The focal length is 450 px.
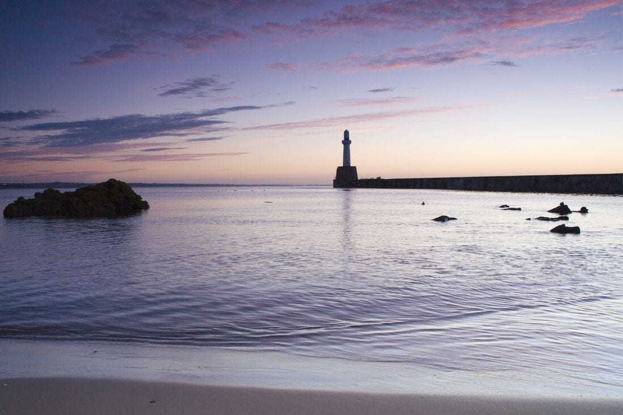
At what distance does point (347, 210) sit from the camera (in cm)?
3497

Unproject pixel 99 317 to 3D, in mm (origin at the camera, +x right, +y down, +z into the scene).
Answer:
(-2814, 1458, 6004)

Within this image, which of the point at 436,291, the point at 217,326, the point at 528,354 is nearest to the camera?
the point at 528,354

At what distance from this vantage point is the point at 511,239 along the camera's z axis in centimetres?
1602

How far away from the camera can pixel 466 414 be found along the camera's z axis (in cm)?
291

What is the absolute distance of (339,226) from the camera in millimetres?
21719

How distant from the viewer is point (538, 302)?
23.2 feet

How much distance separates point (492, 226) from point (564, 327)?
1636 cm

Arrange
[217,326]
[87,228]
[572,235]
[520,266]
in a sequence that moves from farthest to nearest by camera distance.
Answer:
[87,228] > [572,235] > [520,266] > [217,326]

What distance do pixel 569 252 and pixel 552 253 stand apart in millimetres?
589

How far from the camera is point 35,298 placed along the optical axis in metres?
7.18

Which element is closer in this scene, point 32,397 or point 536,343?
point 32,397

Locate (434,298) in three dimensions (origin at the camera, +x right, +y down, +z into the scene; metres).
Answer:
(1.98, 1.46, 7.30)

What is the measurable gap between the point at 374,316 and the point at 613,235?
15.6 meters

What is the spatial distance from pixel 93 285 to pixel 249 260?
12.9 ft

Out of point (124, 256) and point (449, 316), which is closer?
point (449, 316)

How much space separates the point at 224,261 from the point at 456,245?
7.54 metres

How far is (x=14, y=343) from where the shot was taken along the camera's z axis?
15.6 feet

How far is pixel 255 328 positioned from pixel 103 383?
2.26m

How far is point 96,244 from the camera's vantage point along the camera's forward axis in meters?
14.7

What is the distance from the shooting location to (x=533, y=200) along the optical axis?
4847 centimetres

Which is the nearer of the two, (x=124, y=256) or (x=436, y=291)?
(x=436, y=291)

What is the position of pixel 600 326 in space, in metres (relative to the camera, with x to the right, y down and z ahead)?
(3.57, 1.48, 5.59)
